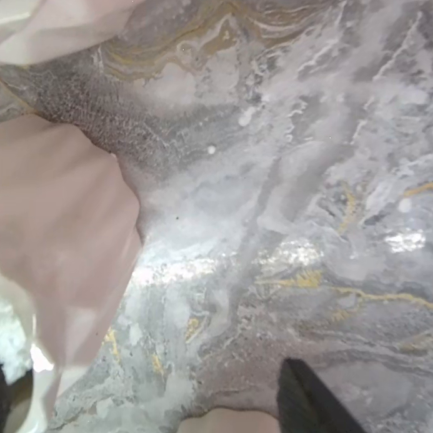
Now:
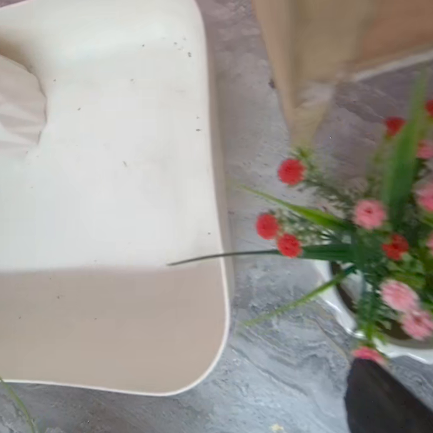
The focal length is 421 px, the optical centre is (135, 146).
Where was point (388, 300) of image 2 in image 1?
moved
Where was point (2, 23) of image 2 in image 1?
out of view
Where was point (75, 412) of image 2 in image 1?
out of view
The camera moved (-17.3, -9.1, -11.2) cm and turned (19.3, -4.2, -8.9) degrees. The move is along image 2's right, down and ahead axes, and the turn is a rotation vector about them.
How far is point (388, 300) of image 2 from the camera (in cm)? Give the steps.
Match in image 1: it moved, so can't triangulate
Depth by eye ≈ 13.7 cm
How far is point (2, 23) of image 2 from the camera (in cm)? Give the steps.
Match in image 1: out of view, so can't triangulate
Depth by eye ≈ 33.3 cm
